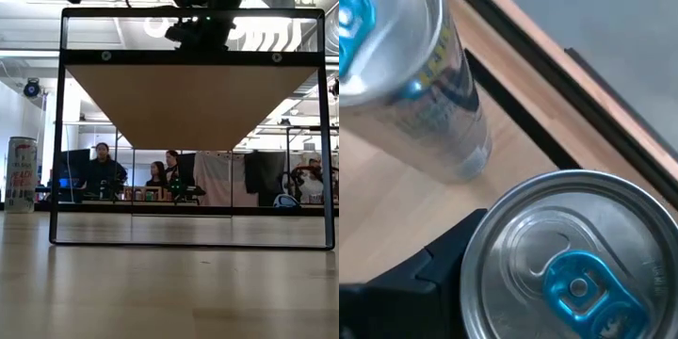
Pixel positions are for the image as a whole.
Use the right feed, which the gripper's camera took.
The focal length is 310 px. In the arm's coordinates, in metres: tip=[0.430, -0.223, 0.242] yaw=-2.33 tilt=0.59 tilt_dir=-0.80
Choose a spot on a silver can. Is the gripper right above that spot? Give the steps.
Silver can: pixel (576, 259)
Going straight down, the gripper lands at: (569, 221)
Error right in the image ~ -0.003 m
Error up in the image ~ -0.011 m
Image right, in the arm's axes = (cos(yaw), sin(yaw)) = (cos(-2.33), sin(-2.33)) = (-0.688, -0.725)
Image up, in the arm's axes = (-sin(yaw), cos(yaw)) = (0.725, -0.688)
Move = error right * image right + error up * image up = -0.003 * (-0.688, -0.725) + (-0.011) * (0.725, -0.688) = (-0.006, 0.010) m
New position = tip + move = (0.430, -0.223) + (-0.006, 0.010) = (0.424, -0.213) m
Length of the move = sqrt((-0.006)**2 + 0.010**2) = 0.012 m
Lined up (within 0.02 m)? 0.012 < 0.02, so yes
